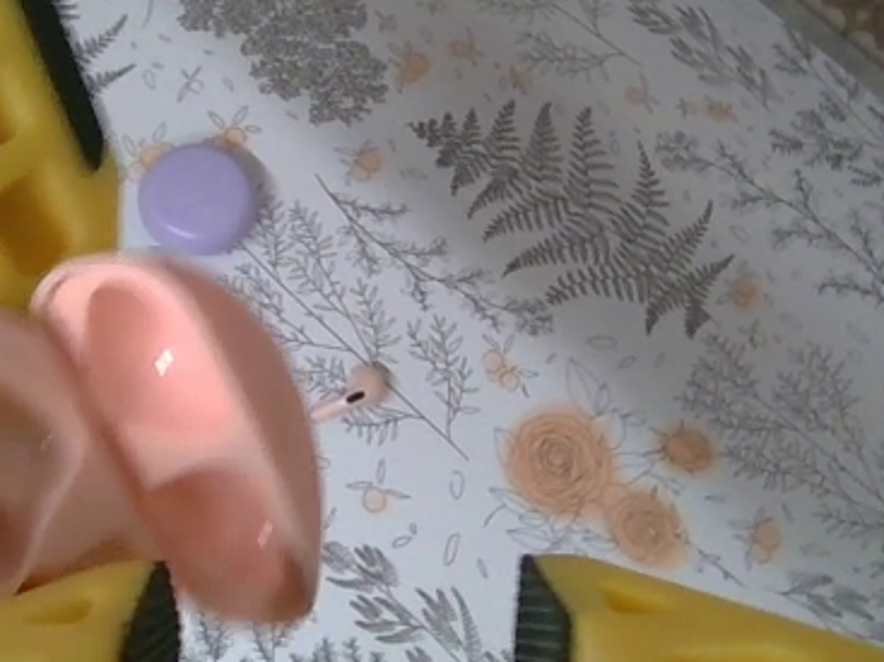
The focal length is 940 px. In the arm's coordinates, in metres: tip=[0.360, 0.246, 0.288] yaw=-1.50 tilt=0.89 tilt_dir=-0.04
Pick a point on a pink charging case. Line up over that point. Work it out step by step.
Pink charging case: at (124, 420)
Spot straight below the gripper: (339, 608)
Error right in the image ≈ -0.024 m
Error up in the image ≈ 0.017 m
Image right, in the arm's axes = (cos(yaw), sin(yaw)) = (cos(-1.50), sin(-1.50)) = (0.071, -0.997)
Image up, in the arm's axes = (-sin(yaw), cos(yaw)) = (0.997, 0.071)
Move = error right × image right + error up × image up = -0.024 × (0.071, -0.997) + 0.017 × (0.997, 0.071) = (0.015, 0.025) m
Target = tip + move = (0.360, 0.246) + (0.015, 0.025) = (0.375, 0.271) m
Length of the move = √(0.015² + 0.025²) = 0.029 m
Already lined up (within 0.02 m)? 0.029 ≥ 0.02, so no
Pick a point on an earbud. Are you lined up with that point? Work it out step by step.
Earbud: at (364, 391)
Spot straight below the gripper: (339, 608)
Error right in the image ≈ 0.044 m
Error up in the image ≈ 0.100 m
Image right, in the arm's axes = (cos(yaw), sin(yaw)) = (cos(-1.50), sin(-1.50)) = (0.071, -0.997)
Image up, in the arm's axes = (-sin(yaw), cos(yaw)) = (0.997, 0.071)
Move = error right × image right + error up × image up = 0.044 × (0.071, -0.997) + 0.100 × (0.997, 0.071) = (0.103, -0.037) m
Target = tip + move = (0.360, 0.246) + (0.103, -0.037) = (0.463, 0.209) m
Length of the move = √(0.103² + (-0.037)²) = 0.109 m
Lined up (within 0.02 m)? 0.109 ≥ 0.02, so no
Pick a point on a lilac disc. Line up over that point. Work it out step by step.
Lilac disc: at (198, 191)
Spot straight below the gripper: (339, 608)
Error right in the image ≈ -0.024 m
Error up in the image ≈ 0.180 m
Image right, in the arm's axes = (cos(yaw), sin(yaw)) = (cos(-1.50), sin(-1.50)) = (0.071, -0.997)
Image up, in the arm's axes = (-sin(yaw), cos(yaw)) = (0.997, 0.071)
Move = error right × image right + error up × image up = -0.024 × (0.071, -0.997) + 0.180 × (0.997, 0.071) = (0.178, 0.037) m
Target = tip + move = (0.360, 0.246) + (0.178, 0.037) = (0.538, 0.283) m
Length of the move = √(0.178² + 0.037²) = 0.182 m
Already lined up (within 0.02 m)? 0.182 ≥ 0.02, so no
